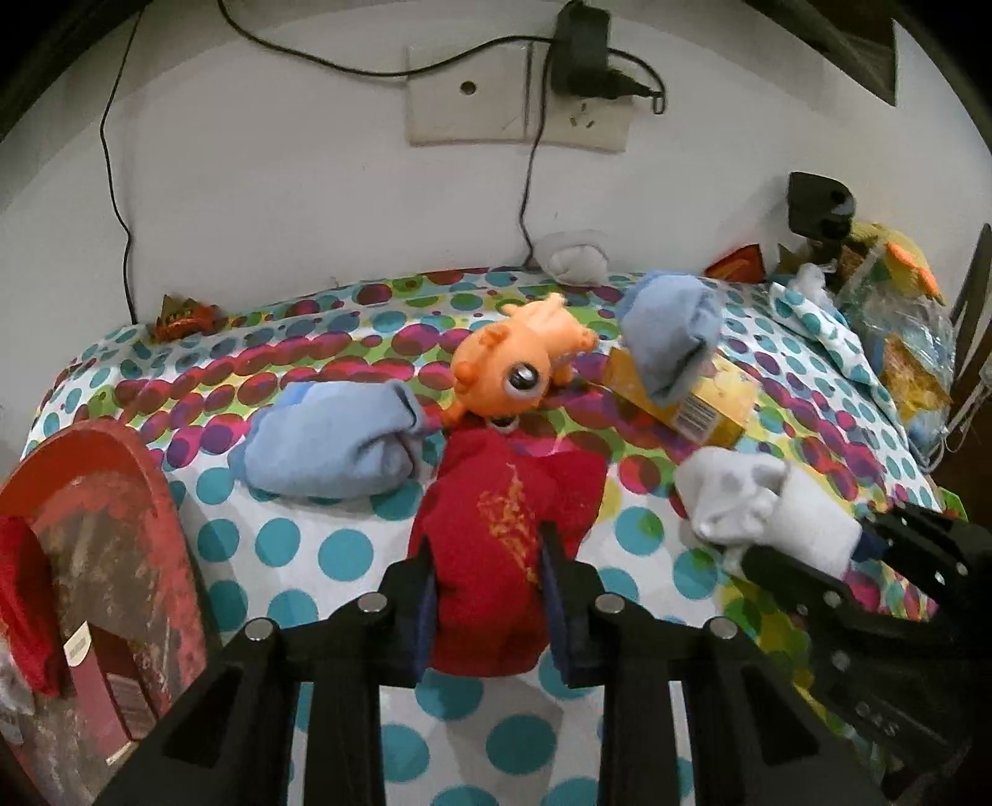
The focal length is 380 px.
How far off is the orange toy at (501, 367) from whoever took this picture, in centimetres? 15.9 cm
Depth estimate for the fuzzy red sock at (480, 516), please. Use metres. 0.100 m
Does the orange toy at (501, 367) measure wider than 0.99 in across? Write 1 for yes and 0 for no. 1
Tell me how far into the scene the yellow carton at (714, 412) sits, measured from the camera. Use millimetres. 169 mm
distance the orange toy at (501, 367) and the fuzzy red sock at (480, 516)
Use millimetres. 77 mm
